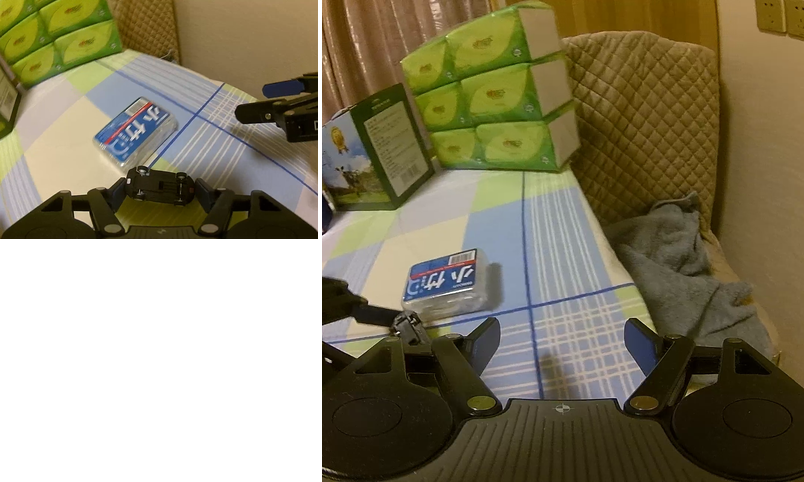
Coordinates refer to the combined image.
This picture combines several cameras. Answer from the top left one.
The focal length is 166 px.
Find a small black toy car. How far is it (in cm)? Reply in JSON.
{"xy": [163, 190], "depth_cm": 13.8}
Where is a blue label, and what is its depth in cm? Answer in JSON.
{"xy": [134, 131], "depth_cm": 16.7}
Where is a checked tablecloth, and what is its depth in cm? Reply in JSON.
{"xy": [209, 137], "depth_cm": 19.3}
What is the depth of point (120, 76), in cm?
27.0
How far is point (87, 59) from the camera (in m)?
0.300
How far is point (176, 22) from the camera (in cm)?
65.3
